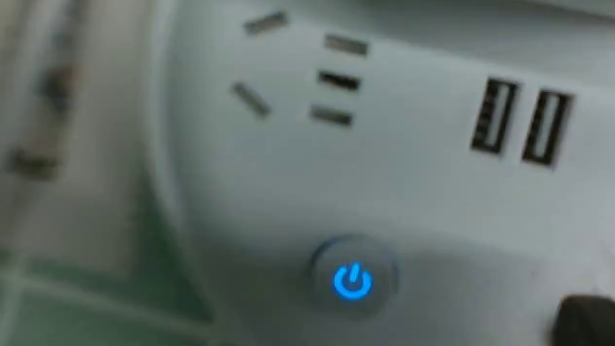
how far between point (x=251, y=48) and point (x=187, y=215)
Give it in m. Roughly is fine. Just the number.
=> 0.03
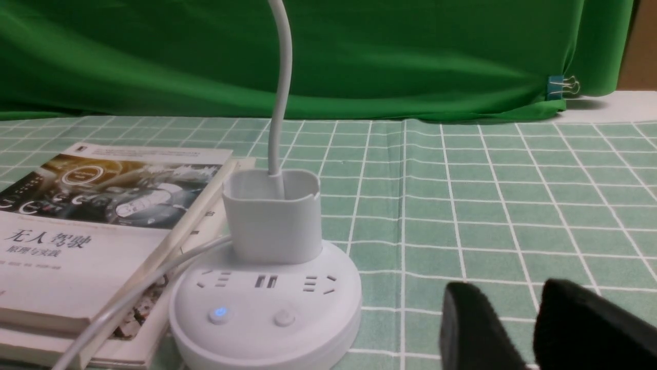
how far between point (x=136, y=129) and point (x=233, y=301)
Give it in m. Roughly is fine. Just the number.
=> 0.42
